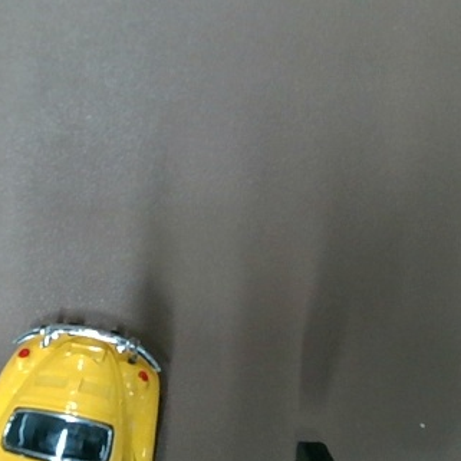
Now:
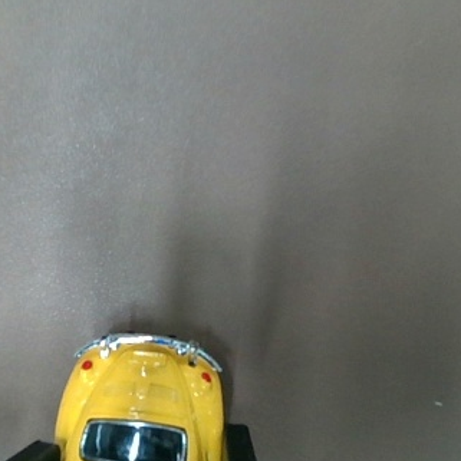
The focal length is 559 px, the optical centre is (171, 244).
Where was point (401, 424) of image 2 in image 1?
[381, 446]
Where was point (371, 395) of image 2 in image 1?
[348, 416]
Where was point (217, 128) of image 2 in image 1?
[173, 125]
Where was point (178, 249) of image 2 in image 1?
[133, 260]
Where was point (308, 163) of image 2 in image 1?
[274, 162]
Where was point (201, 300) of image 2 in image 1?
[160, 317]
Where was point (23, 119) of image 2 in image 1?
out of view
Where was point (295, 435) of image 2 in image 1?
out of view
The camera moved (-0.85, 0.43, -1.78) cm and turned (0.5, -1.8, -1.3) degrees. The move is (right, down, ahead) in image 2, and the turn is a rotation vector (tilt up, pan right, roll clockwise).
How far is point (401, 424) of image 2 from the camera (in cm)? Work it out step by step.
Match in image 1: (381, 446)
Lens distortion: small
Without the rotation = (381, 446) rotated by (-0.5, 1.8, 1.3) degrees = (397, 459)
Shift in y = 459 - 424 = 35 px
Pixels from centre = 459 - 244 = 215 px
Depth = (focal length * move down - pixels from centre * move ahead) / shift = (559 * 0.43 - 215 * (-1.78)) / 35 = (240.37 - (-382.7)) / 35 = 623.07 / 35 = 17.8 cm
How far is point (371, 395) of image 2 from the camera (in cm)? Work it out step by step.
Match in image 1: (348, 416)
Lens distortion: small
Without the rotation = (348, 416) rotated by (-0.5, 1.8, 1.3) degrees = (364, 427)
Shift in y = 427 - 395 = 32 px
Pixels from centre = 427 - 244 = 183 px
Depth = (focal length * move down - pixels from centre * move ahead) / shift = (559 * 0.43 - 183 * (-1.78)) / 32 = (240.37 - (-325.74)) / 32 = 566.11 / 32 = 17.7 cm
